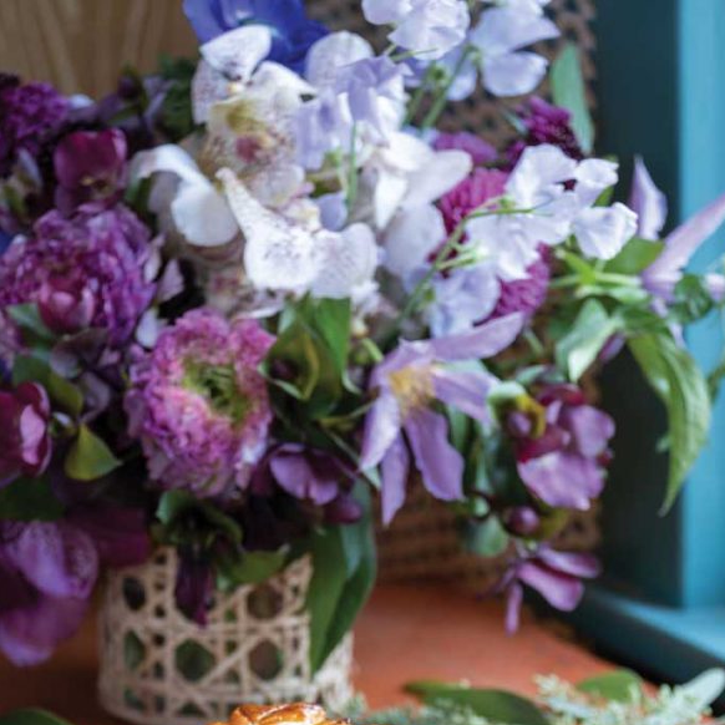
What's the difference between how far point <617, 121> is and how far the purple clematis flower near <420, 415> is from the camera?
0.32 m
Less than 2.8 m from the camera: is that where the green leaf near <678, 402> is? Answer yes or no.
Yes
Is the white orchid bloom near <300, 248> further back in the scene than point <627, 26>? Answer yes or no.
No
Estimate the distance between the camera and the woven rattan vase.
1.39 m
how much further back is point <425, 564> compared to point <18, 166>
0.42 m
